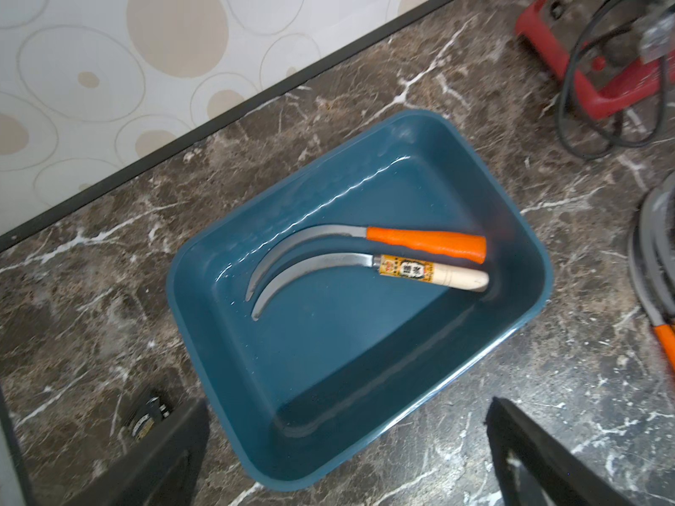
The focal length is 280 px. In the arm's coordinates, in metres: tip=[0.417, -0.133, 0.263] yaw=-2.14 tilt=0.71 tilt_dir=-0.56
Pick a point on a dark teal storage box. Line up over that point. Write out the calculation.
Dark teal storage box: pixel (341, 372)
Where the gripper would land: (351, 352)
Gap right in the image: about -0.012 m
Gap up in the image: about -0.021 m
Image right, in the arm's axes = (cos(yaw), sin(yaw)) = (cos(-2.14), sin(-2.14)) = (-0.539, -0.842)
Image up, in the arm's axes = (-sin(yaw), cos(yaw)) = (0.842, -0.539)
Move = gap right * image right + gap up * image up = -0.012 * (-0.539, -0.842) + (-0.021) * (0.842, -0.539) = (-0.011, 0.021) m
Goal = tip + move = (0.417, -0.133) + (-0.011, 0.021) = (0.406, -0.112) m
Length of the move = sqrt((-0.011)^2 + 0.021^2) = 0.024 m
Lined up before moving (within 0.02 m)? 0.024 >= 0.02, so no
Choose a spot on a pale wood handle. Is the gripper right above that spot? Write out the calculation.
Pale wood handle: pixel (438, 275)
Where the gripper would land: (351, 352)
Gap right in the image: about 0.101 m
Gap up in the image: about 0.080 m
Image right, in the arm's axes = (cos(yaw), sin(yaw)) = (cos(-2.14), sin(-2.14)) = (-0.539, -0.842)
Image up, in the arm's axes = (-sin(yaw), cos(yaw)) = (0.842, -0.539)
Move = gap right * image right + gap up * image up = 0.101 * (-0.539, -0.842) + 0.080 * (0.842, -0.539) = (0.013, -0.128) m
Goal = tip + move = (0.417, -0.133) + (0.013, -0.128) = (0.430, -0.261) m
Length of the move = sqrt(0.013^2 + (-0.128)^2) = 0.129 m
Lined up (within 0.02 m)? 0.129 >= 0.02, so no
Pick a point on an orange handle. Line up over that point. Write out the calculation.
Orange handle: pixel (425, 242)
Where the gripper would land: (351, 352)
Gap right in the image: about 0.090 m
Gap up in the image: about 0.119 m
Image right, in the arm's axes = (cos(yaw), sin(yaw)) = (cos(-2.14), sin(-2.14)) = (-0.539, -0.842)
Image up, in the arm's axes = (-sin(yaw), cos(yaw)) = (0.842, -0.539)
Move = gap right * image right + gap up * image up = 0.090 * (-0.539, -0.842) + 0.119 * (0.842, -0.539) = (0.052, -0.140) m
Goal = tip + move = (0.417, -0.133) + (0.052, -0.140) = (0.469, -0.273) m
Length of the move = sqrt(0.052^2 + (-0.140)^2) = 0.149 m
Lined up before moving (within 0.02 m)? 0.149 >= 0.02, so no
